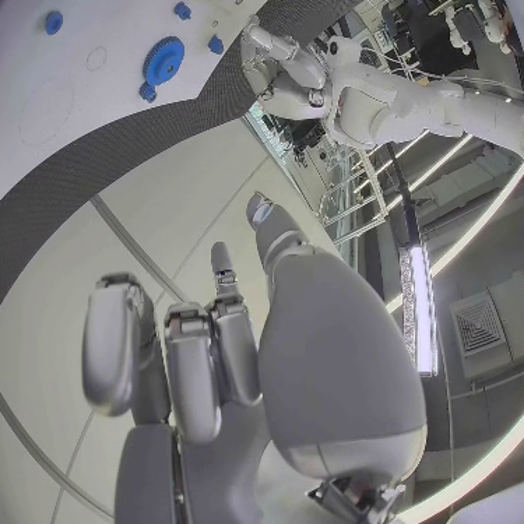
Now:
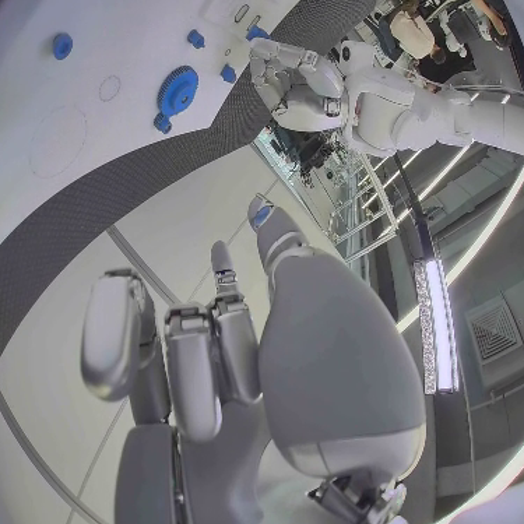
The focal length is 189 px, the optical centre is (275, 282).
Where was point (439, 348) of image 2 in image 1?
[420, 335]
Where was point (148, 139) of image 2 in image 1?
[133, 108]
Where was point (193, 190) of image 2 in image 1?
[182, 163]
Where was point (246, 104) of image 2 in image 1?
[235, 77]
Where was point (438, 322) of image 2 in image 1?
[420, 308]
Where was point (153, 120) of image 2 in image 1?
[138, 90]
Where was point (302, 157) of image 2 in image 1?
[296, 135]
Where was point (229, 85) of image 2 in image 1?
[217, 56]
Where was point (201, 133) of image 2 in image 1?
[188, 104]
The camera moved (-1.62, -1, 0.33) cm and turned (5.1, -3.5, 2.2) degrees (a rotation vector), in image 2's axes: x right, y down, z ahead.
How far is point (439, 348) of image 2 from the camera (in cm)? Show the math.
Match in image 1: (420, 335)
Lens distortion: too large to triangulate
Depth by eye ≈ 43.2 cm
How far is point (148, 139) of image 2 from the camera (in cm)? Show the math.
Match in image 1: (133, 108)
Lens distortion: too large to triangulate
Depth by eye ≈ 21.2 cm
